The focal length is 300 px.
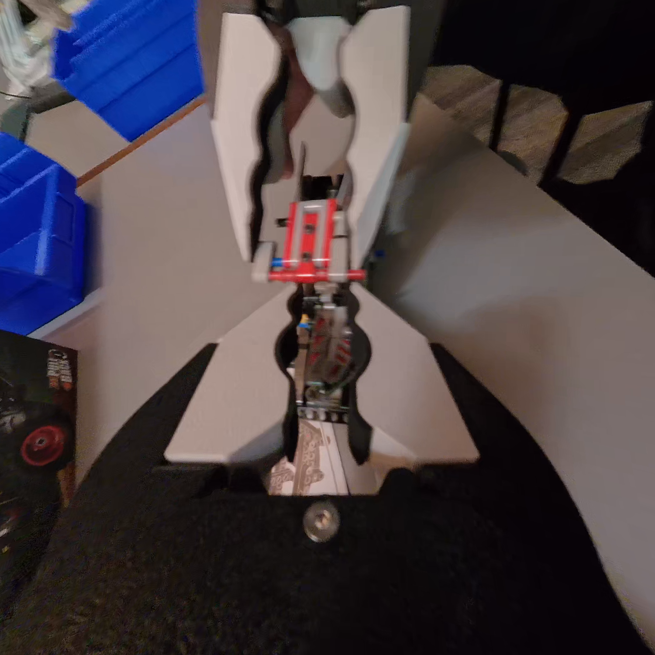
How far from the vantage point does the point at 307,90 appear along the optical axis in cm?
17.0

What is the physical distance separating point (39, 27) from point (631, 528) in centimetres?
174.1

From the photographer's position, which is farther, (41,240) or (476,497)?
(41,240)

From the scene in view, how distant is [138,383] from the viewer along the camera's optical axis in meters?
0.267

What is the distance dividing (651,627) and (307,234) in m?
0.229

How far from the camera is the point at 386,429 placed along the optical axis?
7.0 cm

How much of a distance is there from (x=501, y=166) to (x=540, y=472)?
0.250 meters

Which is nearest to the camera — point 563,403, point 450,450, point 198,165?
point 450,450

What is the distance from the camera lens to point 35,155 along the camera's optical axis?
14.10 inches

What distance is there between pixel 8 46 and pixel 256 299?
1071mm

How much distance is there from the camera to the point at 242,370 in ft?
0.280

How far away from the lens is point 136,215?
0.367m

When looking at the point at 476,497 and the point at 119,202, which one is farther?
the point at 119,202

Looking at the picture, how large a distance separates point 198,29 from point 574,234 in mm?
242

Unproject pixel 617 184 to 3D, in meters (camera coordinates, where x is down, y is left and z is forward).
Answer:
(-0.132, -0.265, 0.270)

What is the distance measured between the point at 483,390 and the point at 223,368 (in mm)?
72

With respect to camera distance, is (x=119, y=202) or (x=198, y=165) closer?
(x=198, y=165)

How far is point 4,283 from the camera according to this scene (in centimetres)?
27.5

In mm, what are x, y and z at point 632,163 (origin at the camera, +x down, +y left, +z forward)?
(-143, -265, 257)

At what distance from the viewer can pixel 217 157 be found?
14.12 inches

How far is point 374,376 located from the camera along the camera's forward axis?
0.084 meters

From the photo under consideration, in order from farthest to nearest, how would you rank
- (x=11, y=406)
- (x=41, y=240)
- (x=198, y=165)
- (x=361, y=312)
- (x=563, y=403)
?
(x=198, y=165) → (x=41, y=240) → (x=11, y=406) → (x=563, y=403) → (x=361, y=312)

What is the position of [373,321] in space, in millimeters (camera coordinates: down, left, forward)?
(-2, -17, 106)
